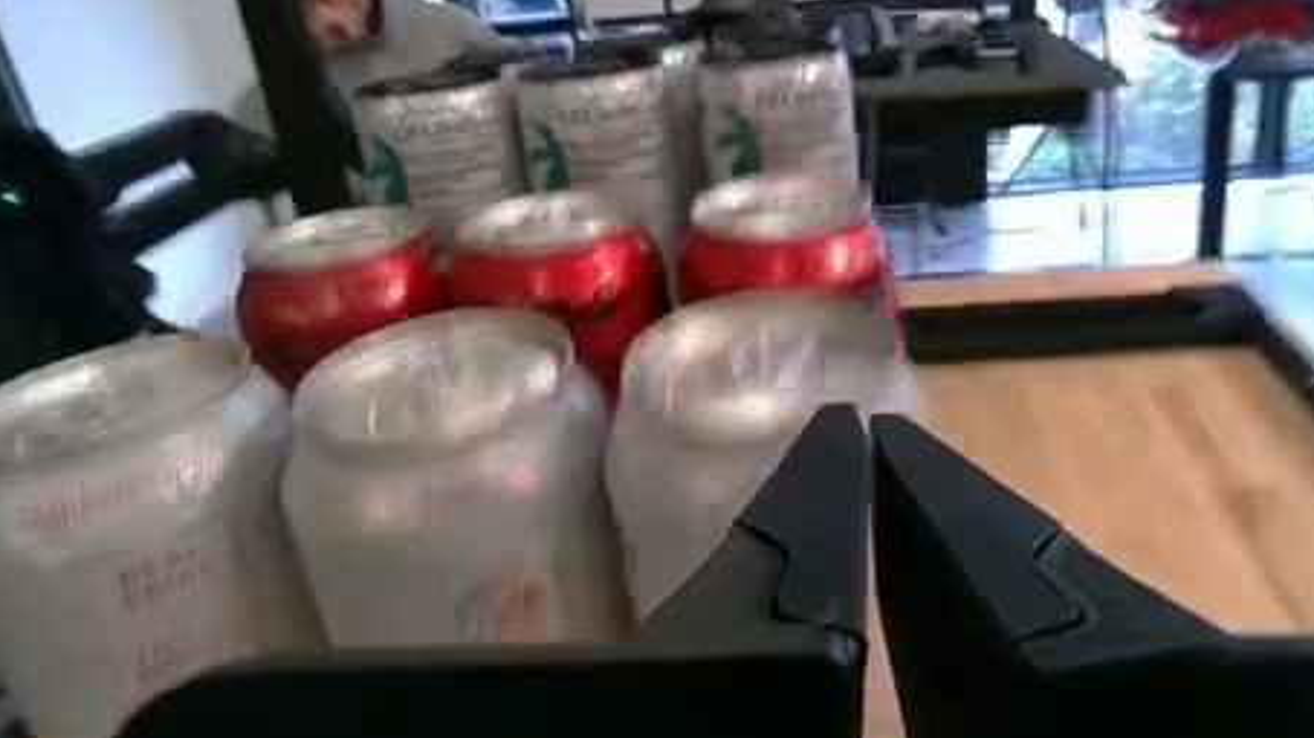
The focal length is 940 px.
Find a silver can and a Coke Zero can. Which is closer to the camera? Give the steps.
Silver can: at (441, 481), depth: about 17.2 cm
Coke Zero can: at (345, 279), depth: about 26.7 cm
Comparison: 17.2 < 26.7
Closer to the camera: silver can
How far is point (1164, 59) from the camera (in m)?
3.115
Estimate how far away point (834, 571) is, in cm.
6.8
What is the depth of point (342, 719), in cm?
3.6
